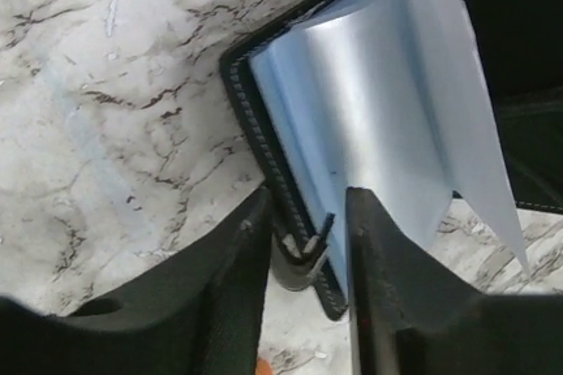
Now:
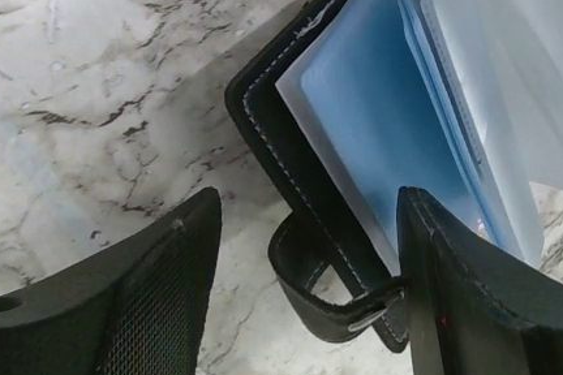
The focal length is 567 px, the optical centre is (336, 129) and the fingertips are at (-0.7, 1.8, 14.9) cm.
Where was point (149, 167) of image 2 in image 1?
[179, 146]
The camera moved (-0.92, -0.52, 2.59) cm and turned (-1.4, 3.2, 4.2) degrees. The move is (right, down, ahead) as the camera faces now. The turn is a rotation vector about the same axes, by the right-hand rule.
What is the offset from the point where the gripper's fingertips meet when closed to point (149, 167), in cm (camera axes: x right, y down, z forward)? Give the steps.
Match in image 1: (179, 146)
Lens distortion: small
Without the rotation = (179, 146) rotated by (1.4, -3.2, -4.2) degrees = (146, 145)
Parallax in y = 145 - 167 = -22 px
Pixels from centre = 145 - 129 = 16 px
Depth = (focal length × move down - pixels from centre × move ahead) / parallax = (567 × (-0.52) - 16 × 2.59) / (-22) = (-294.84 - 41.44) / (-22) = -336.28 / (-22) = 15.3 cm
Right of the camera = (x - centre x) × depth / focal length = (149 - 336) × 15.3 / 567 = -5.0 cm
Down from the camera = (y - centre y) × depth / focal length = (167 - 129) × 15.3 / 567 = 1.0 cm
Offset = (right, down, depth) - fingertips = (-5.0, 1.0, 15.3) - (-0.7, 1.8, 14.9) = (-4.3, -0.8, 0.4) cm
Would the fingertips close on that exact spot? maybe
